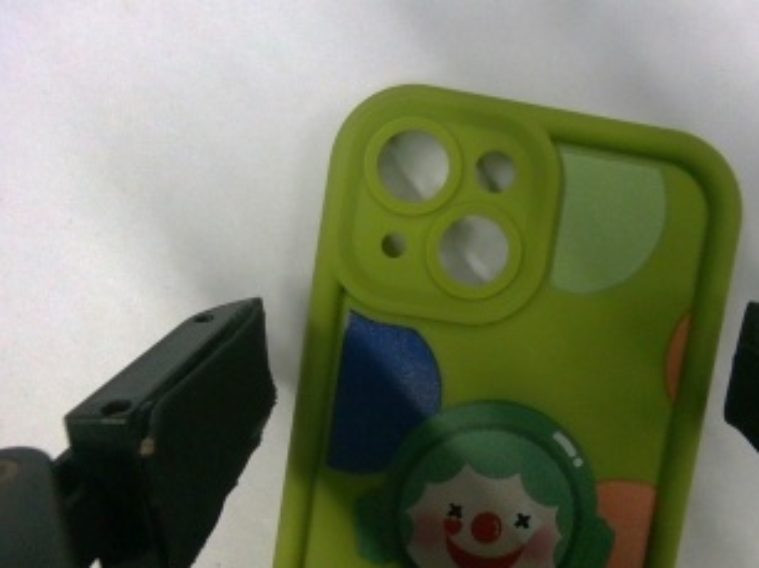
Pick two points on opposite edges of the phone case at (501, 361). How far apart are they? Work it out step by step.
Real size ≈ 7.5 cm
Edge pixels: (308, 334), (708, 391)
Size in pixels = √((708 − 308)² + (391 − 334)²) = 404 px
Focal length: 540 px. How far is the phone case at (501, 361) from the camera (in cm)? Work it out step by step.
Distance = focal length × real size / size in pixels = 540 × 7.5 / 404 = 10.0 cm
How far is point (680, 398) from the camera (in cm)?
10.1
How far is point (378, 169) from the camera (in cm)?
9.6
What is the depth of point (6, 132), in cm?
10.5
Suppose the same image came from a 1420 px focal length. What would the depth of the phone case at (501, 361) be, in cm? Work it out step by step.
Distance = focal length × real size / size in pixels = 1420 × 7.5 / 404 = 26.4 cm
